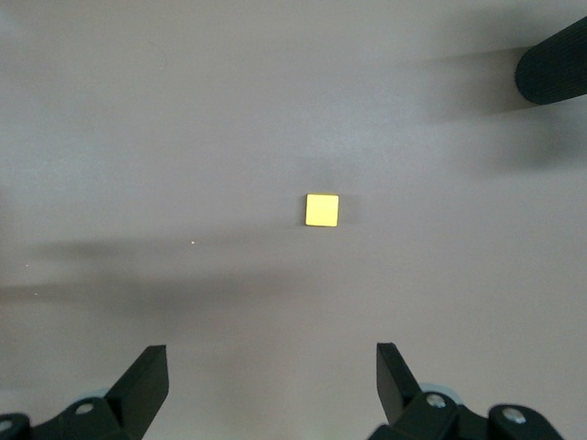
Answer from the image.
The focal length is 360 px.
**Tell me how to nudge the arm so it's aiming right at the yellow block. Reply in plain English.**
Move 2.2 in to the right and 1.4 in up to align with the yellow block.

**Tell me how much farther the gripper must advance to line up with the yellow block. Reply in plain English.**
The yellow block is 16.1 in ahead.

